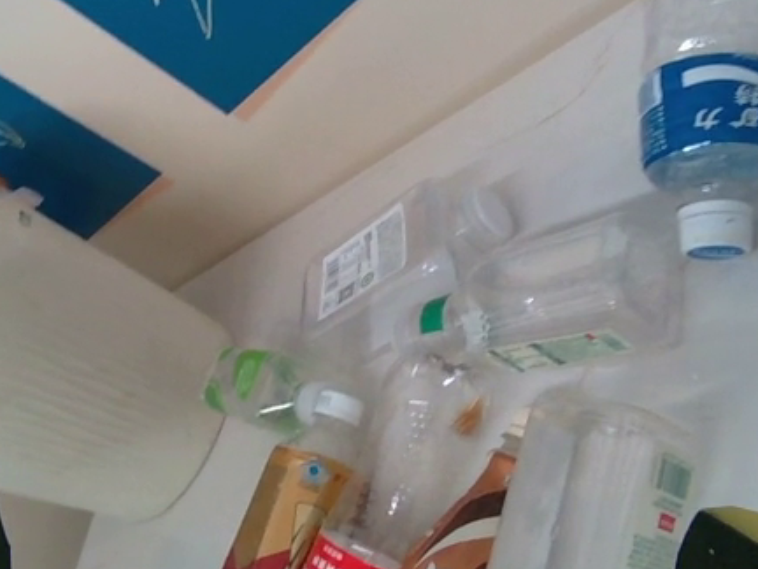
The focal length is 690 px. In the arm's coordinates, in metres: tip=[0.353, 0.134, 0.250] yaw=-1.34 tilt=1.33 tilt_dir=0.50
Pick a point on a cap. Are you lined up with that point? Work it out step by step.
Cap: at (715, 229)
Going straight down, the gripper lands: below the image
Gap right in the image ≈ 0.026 m
Gap up in the image ≈ 0.194 m
Image right, in the arm's axes = (cos(yaw), sin(yaw)) = (cos(-1.34), sin(-1.34)) = (0.229, -0.973)
Image up, in the arm's axes = (-sin(yaw), cos(yaw)) = (0.973, 0.229)
Move = gap right × image right + gap up × image up = 0.026 × (0.229, -0.973) + 0.194 × (0.973, 0.229) = (0.195, 0.019) m
New position = tip + move = (0.353, 0.134) + (0.195, 0.019) = (0.548, 0.153) m
Length of the move = √(0.195² + 0.019²) = 0.196 m
Lined up (within 0.02 m)? 0.196 ≥ 0.02, so no
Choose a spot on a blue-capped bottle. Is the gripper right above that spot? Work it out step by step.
Blue-capped bottle: at (715, 95)
Going straight down, the gripper lands: below the image
Gap right in the image ≈ 0.058 m
Gap up in the image ≈ 0.236 m
Image right, in the arm's axes = (cos(yaw), sin(yaw)) = (cos(-1.34), sin(-1.34)) = (0.229, -0.973)
Image up, in the arm's axes = (-sin(yaw), cos(yaw)) = (0.973, 0.229)
Move = gap right × image right + gap up × image up = 0.058 × (0.229, -0.973) + 0.236 × (0.973, 0.229) = (0.243, -0.002) m
New position = tip + move = (0.353, 0.134) + (0.243, -0.002) = (0.596, 0.132) m
Length of the move = √(0.243² + (-0.002)²) = 0.243 m
Lined up (within 0.02 m)? 0.243 ≥ 0.02, so no
